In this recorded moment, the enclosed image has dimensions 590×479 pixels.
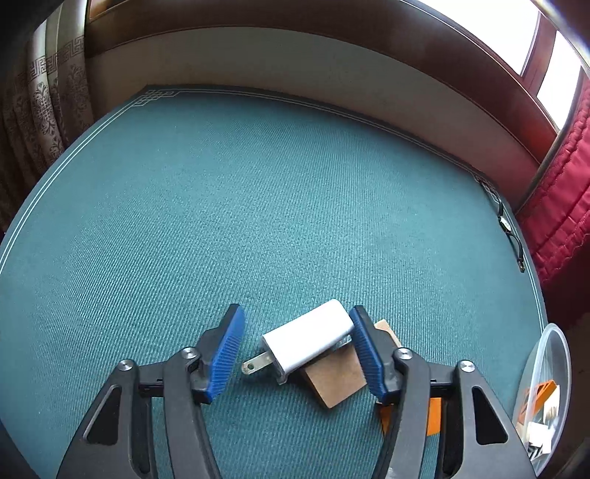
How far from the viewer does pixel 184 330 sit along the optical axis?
11.6 centimetres

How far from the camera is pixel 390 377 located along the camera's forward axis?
6.5 cm

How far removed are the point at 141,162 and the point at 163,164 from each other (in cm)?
3.1

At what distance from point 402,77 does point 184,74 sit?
0.375 metres

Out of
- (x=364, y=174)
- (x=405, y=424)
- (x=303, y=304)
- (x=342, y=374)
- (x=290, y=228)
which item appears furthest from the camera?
(x=364, y=174)

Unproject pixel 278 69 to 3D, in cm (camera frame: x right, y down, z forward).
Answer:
(-2.8, -29.1, 28.2)

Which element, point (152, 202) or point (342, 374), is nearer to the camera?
point (342, 374)

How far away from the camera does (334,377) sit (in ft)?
0.346

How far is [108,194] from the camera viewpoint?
0.506 ft

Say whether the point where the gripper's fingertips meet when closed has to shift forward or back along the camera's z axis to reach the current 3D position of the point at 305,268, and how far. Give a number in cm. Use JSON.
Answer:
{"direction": "forward", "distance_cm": 2.4}

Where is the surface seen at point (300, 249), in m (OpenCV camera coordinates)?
(0.004, 0.000, 0.162)

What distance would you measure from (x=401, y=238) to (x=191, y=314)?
177 millimetres

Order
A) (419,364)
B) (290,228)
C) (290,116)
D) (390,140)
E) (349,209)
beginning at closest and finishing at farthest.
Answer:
(419,364) → (290,228) → (349,209) → (290,116) → (390,140)

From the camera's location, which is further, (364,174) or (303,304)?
(364,174)

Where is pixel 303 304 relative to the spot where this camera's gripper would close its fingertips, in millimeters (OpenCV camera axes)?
(5, -1, 10)

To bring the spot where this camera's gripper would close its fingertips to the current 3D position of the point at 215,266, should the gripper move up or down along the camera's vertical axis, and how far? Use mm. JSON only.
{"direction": "up", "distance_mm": 24}

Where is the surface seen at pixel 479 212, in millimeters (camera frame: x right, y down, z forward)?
(275, -56, 255)

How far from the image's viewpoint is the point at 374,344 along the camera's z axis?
0.083 metres

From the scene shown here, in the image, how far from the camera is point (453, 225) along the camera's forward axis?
0.714ft

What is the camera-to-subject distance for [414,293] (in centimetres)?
16.0

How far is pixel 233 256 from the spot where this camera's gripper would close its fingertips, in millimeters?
55

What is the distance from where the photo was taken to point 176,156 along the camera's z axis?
192mm

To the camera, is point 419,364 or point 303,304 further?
point 303,304

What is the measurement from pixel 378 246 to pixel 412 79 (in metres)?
0.311

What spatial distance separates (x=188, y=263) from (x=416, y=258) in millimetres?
181

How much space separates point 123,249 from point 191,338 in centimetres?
8.6

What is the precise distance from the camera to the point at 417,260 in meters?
0.178
